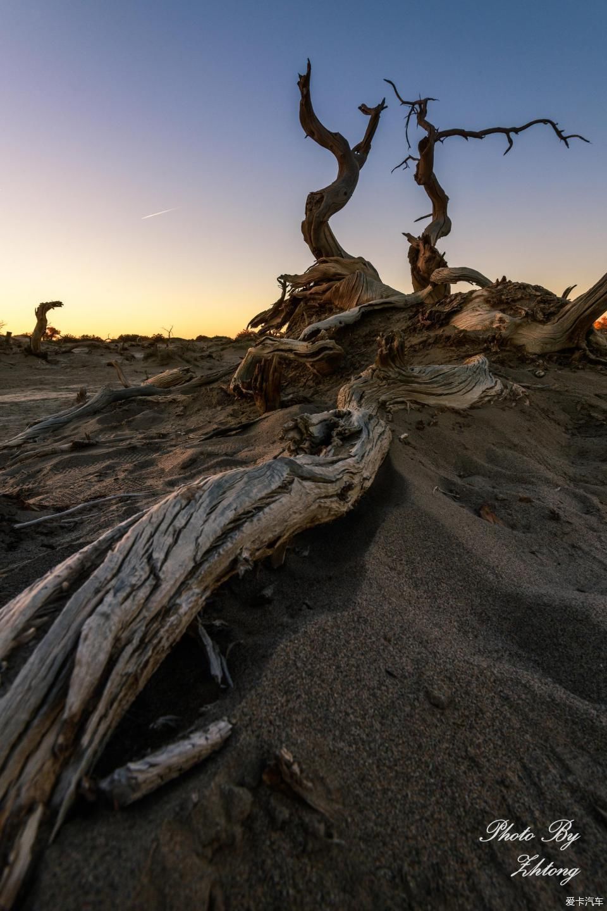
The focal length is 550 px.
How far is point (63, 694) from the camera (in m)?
1.361
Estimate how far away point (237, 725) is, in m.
1.421
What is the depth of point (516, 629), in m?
1.740
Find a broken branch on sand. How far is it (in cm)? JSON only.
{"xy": [161, 765], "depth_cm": 134.5}
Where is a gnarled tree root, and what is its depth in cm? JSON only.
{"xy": [423, 382], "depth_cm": 307.4}
